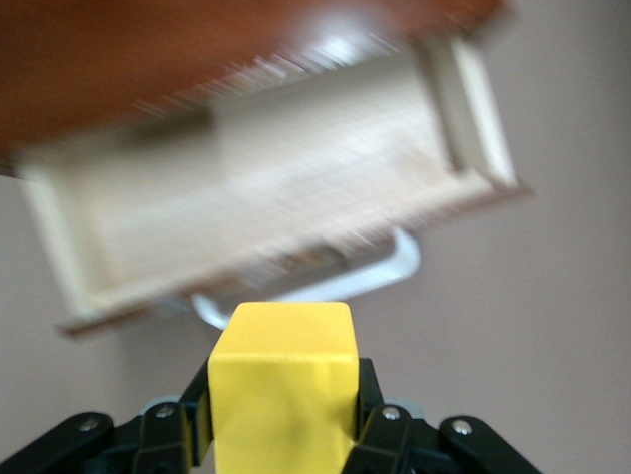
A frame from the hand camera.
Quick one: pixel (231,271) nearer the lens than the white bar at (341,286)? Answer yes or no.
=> yes
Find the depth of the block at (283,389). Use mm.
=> The camera is 131 millimeters from the block at (283,389).
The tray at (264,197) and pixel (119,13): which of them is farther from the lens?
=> the tray at (264,197)
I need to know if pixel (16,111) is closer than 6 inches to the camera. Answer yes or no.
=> no
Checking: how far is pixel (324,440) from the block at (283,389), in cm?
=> Just about 2.4 centimeters.
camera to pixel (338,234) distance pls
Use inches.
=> Around 12.0 inches.
